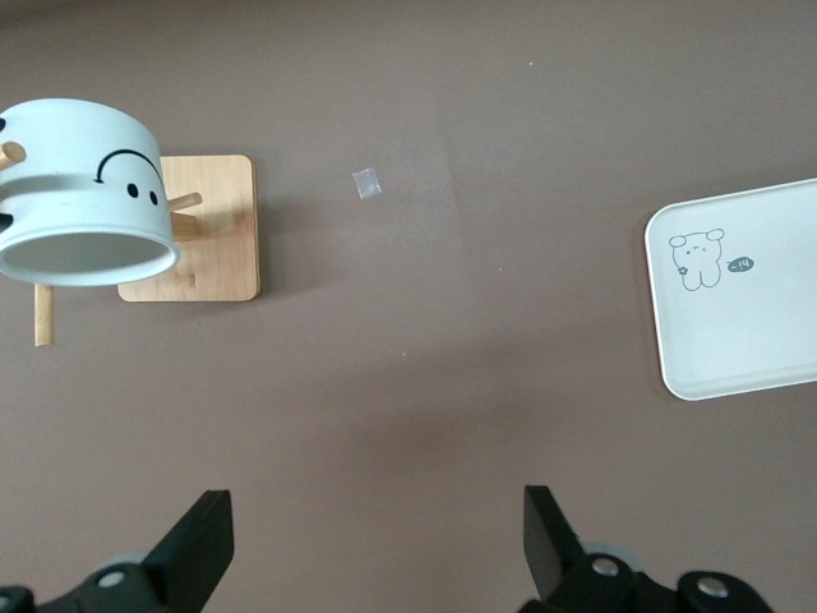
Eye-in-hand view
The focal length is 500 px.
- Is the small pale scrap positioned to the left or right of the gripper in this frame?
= left
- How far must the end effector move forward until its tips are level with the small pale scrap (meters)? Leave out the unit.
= 0.396
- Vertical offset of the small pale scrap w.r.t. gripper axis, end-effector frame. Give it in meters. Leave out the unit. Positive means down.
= -0.171
